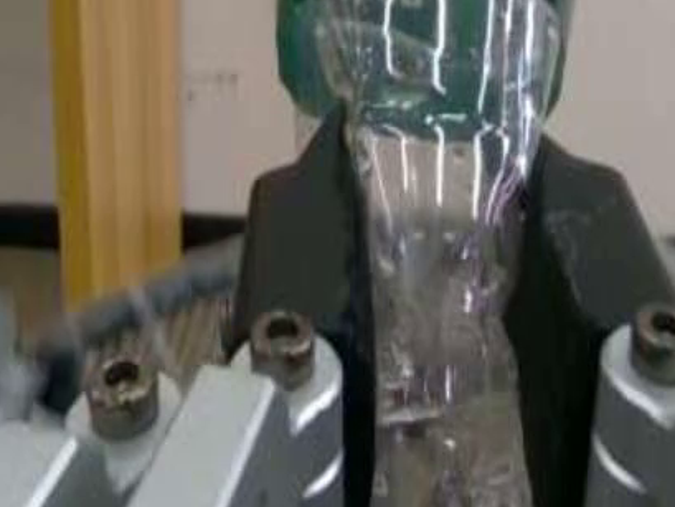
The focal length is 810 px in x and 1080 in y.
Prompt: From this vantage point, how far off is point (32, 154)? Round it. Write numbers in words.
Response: forty inches

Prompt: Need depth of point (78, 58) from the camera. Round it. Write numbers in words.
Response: twenty-three inches

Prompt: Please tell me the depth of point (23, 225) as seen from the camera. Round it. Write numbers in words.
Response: forty-one inches

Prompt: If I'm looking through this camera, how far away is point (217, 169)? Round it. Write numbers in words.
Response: forty inches

